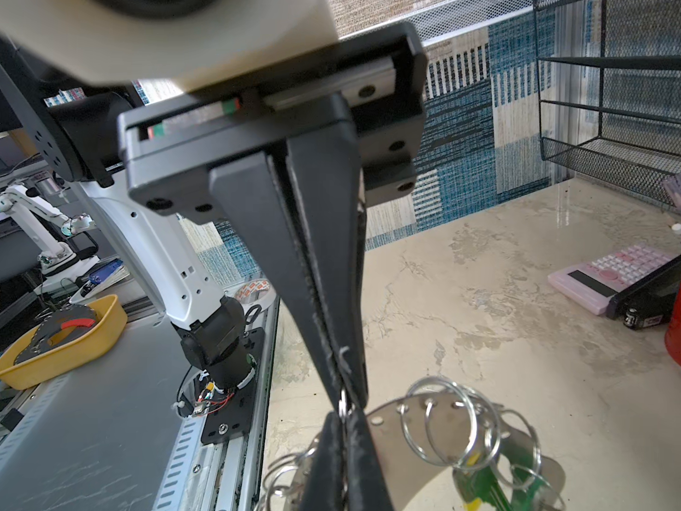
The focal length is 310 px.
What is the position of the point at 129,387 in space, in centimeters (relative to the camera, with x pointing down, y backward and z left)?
(23.0, -59.1, 39.2)

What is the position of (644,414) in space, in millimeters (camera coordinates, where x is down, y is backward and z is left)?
(145, -305, -298)

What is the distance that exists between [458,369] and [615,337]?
0.617 ft

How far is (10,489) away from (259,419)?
405 mm

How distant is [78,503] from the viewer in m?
0.431

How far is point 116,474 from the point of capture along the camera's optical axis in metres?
0.450

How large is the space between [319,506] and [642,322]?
0.469m

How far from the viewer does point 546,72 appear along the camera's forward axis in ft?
2.099

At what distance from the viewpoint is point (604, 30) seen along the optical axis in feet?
1.771

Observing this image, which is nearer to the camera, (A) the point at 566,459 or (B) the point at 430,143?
(A) the point at 566,459

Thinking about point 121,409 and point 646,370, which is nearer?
point 646,370

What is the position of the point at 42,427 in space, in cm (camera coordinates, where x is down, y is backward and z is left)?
(29.2, -57.8, 54.0)

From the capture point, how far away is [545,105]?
0.665 metres

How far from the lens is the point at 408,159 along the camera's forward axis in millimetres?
133

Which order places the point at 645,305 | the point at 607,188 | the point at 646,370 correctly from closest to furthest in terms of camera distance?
the point at 646,370
the point at 645,305
the point at 607,188

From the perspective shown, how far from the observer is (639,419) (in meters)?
0.302

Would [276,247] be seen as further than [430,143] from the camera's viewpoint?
No

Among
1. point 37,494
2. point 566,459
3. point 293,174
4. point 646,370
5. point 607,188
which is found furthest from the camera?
point 607,188

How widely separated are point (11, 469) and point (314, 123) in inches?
30.25

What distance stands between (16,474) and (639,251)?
3.304 feet

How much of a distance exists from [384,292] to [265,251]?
50.4cm

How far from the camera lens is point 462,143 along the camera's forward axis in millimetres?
701

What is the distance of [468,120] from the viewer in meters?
0.680
